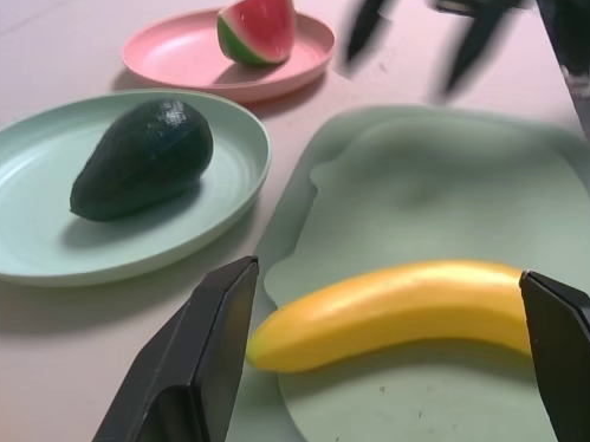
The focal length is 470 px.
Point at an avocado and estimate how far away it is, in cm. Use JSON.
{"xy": [153, 156], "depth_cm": 26.1}
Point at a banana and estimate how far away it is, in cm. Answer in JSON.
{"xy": [370, 312], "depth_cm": 20.3}
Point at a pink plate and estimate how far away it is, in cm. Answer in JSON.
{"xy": [176, 52], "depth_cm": 46.2}
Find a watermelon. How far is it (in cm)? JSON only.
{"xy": [258, 26], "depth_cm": 40.0}
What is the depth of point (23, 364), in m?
0.222
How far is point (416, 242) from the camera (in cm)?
27.5
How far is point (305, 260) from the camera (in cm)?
26.5
